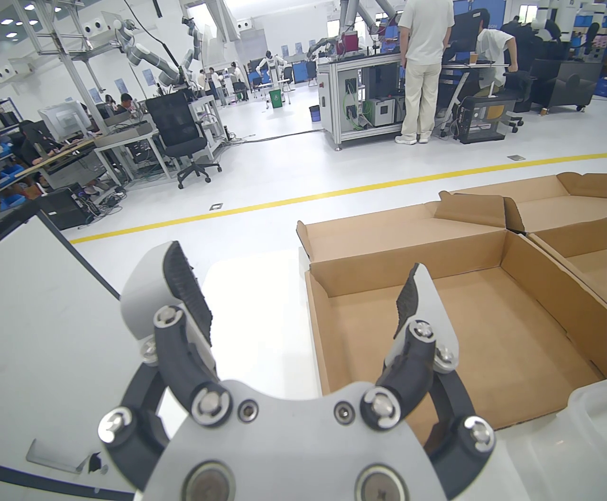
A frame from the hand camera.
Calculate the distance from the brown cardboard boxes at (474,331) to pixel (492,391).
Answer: Approximately 8 centimetres.
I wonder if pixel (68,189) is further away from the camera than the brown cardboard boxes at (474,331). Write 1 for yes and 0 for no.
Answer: 1
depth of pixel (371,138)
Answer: Approximately 305 centimetres.
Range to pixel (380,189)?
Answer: Approximately 199 centimetres.
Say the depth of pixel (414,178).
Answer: Approximately 205 centimetres.
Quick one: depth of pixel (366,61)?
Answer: Approximately 242 centimetres.
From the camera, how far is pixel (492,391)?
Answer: Approximately 23 centimetres.
